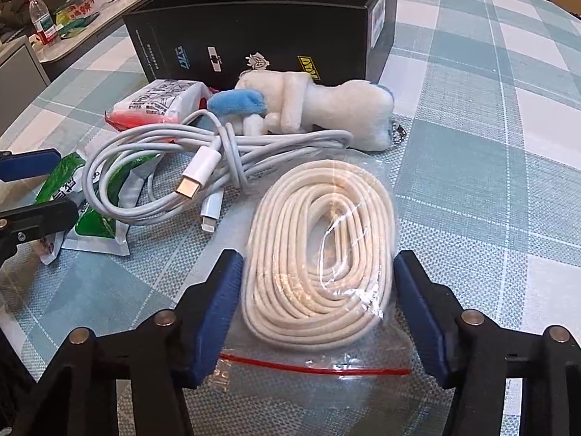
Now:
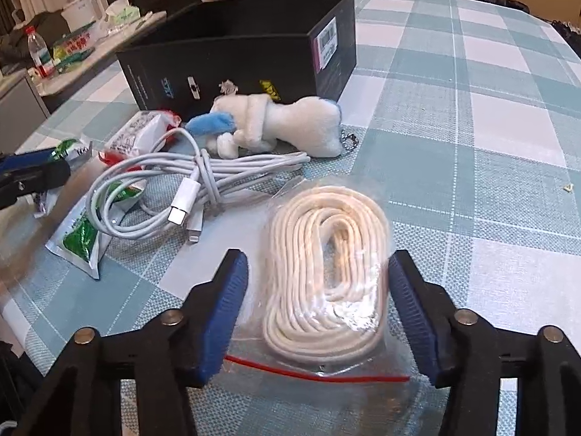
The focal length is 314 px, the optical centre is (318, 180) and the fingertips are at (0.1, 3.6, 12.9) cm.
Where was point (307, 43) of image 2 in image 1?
[362, 16]
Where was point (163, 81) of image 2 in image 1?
[177, 49]
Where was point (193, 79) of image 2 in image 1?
[215, 49]
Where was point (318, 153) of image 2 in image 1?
[366, 147]
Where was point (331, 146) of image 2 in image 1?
[379, 140]
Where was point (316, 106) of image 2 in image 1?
[367, 92]
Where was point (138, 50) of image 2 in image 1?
[148, 14]
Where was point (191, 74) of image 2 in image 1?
[212, 44]
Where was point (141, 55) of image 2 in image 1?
[151, 20]
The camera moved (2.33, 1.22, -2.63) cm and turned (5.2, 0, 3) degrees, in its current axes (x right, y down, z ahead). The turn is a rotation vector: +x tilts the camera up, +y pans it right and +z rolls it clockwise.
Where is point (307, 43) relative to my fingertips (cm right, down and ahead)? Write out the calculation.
Same point in image 1: (362, 16)
Lens distortion: too large to triangulate
Depth ≈ 16.5 cm
Right of the camera ≈ -0.7 cm
Down from the camera ≈ -7.7 cm
Offset = (right, down, depth) − fingertips = (-0.7, -7.7, 16.5) − (0.1, 3.6, 12.9) = (-0.8, -11.3, 3.6) cm
Between the fingers? no
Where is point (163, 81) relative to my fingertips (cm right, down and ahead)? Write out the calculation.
Same point in image 1: (177, 49)
Lens distortion: too large to triangulate
Depth ≈ 21.8 cm
Right of the camera ≈ -12.3 cm
Down from the camera ≈ -7.8 cm
Offset = (right, down, depth) − fingertips = (-12.3, -7.8, 21.8) − (0.1, 3.6, 12.9) = (-12.4, -11.4, 8.9) cm
Between the fingers? no
